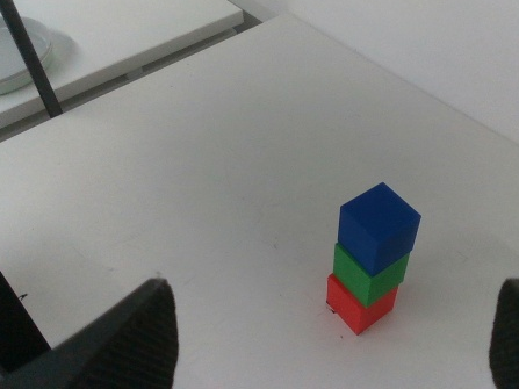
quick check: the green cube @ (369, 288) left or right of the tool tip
Right, no doubt.
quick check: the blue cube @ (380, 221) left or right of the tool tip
Right, no doubt.
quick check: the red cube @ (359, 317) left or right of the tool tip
Right, no doubt.
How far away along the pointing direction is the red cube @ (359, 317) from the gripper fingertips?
33.1 centimetres or so.
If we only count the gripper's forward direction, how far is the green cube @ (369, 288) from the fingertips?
That'd be 30.5 centimetres.
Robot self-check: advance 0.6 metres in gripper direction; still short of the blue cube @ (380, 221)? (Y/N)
N
